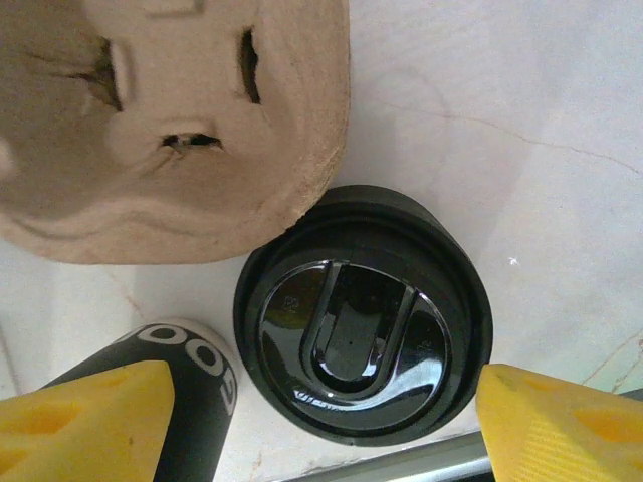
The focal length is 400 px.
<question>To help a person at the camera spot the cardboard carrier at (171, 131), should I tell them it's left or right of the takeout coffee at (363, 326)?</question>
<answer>left</answer>
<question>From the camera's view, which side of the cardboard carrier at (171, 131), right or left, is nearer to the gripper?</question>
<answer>right</answer>
